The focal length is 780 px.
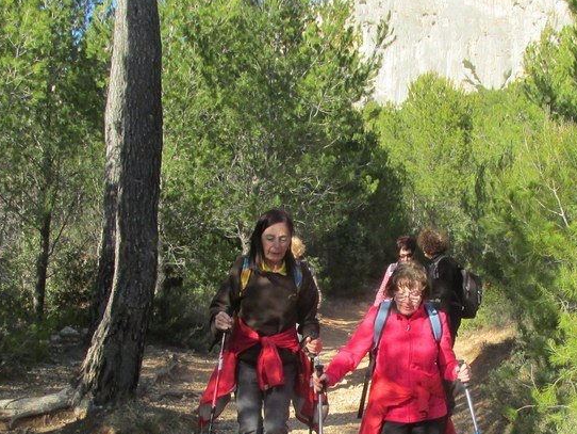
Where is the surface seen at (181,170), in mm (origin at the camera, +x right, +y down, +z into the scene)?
(-1908, -825, 14316)

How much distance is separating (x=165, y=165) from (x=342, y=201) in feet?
12.5

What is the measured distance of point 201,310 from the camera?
15.0 m

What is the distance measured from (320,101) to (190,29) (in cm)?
267

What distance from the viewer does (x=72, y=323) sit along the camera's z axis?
1351 cm

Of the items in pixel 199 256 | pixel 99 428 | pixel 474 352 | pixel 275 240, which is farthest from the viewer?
pixel 199 256

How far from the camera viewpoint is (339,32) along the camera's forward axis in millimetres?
15141

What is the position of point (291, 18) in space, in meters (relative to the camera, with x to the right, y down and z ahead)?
(0.07, -3.60, 14.67)

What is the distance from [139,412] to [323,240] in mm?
15805

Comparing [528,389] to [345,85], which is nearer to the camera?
[528,389]

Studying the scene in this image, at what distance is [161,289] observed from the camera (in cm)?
1487

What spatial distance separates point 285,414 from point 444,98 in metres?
22.2

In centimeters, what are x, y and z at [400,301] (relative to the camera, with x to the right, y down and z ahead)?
(63, 47, 436)

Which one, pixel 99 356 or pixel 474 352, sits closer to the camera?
pixel 99 356

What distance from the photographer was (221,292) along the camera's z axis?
4.98 meters

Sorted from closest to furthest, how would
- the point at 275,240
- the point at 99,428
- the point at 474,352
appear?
the point at 275,240 < the point at 99,428 < the point at 474,352

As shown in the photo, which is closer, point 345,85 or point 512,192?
point 512,192

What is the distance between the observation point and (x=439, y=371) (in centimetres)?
428

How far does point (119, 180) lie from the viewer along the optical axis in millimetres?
6733

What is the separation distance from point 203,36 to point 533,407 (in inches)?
394

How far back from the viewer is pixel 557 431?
550 cm

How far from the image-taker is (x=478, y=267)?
34.0 ft

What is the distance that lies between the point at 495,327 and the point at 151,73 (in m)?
8.77
